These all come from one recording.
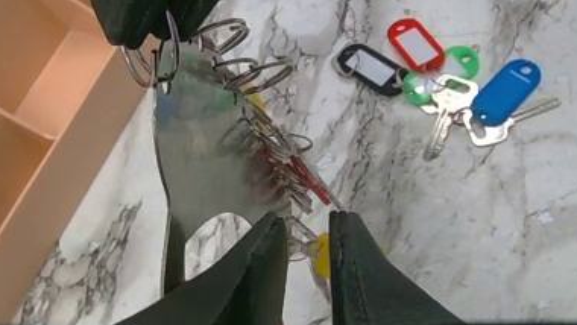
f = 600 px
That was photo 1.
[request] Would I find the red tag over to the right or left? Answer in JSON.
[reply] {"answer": "right"}
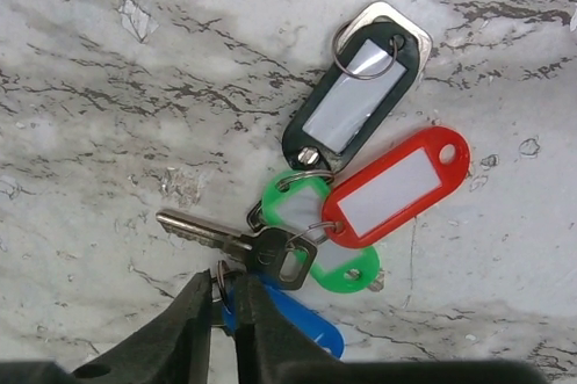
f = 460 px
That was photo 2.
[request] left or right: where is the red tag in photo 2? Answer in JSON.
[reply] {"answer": "right"}
